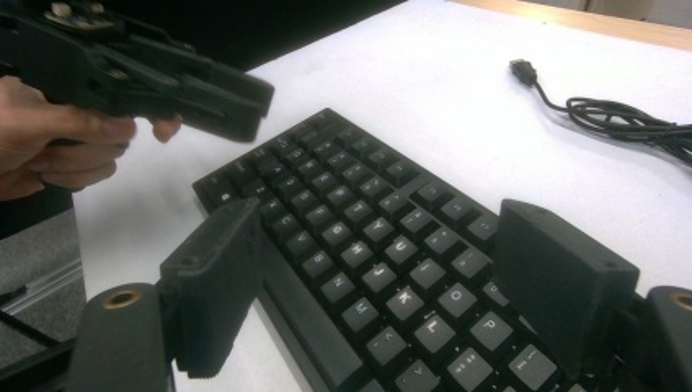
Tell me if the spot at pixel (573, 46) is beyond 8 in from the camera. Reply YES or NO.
YES
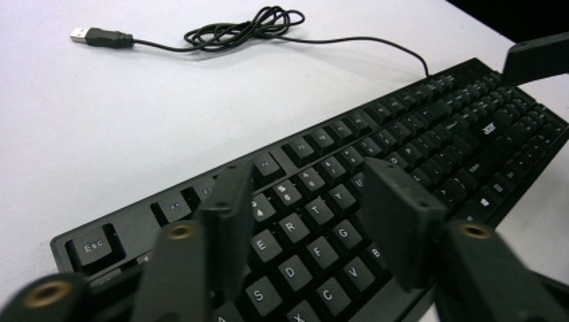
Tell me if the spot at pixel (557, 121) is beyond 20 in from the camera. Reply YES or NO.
NO
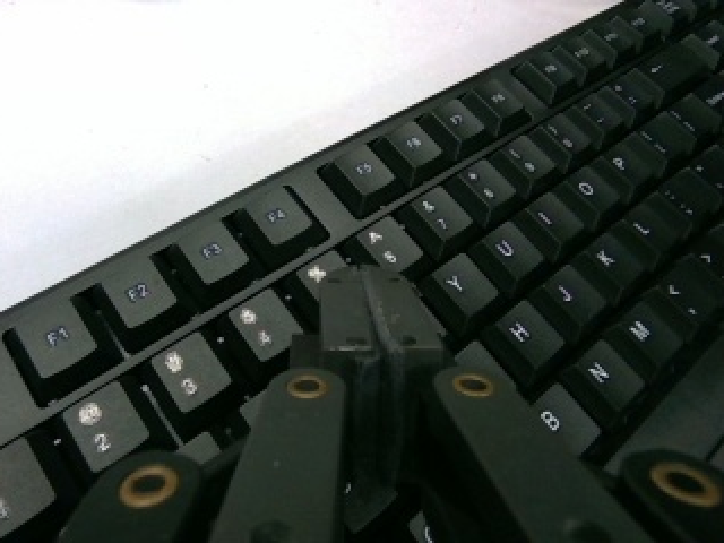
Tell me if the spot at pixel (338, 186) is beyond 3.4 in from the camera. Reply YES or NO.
YES
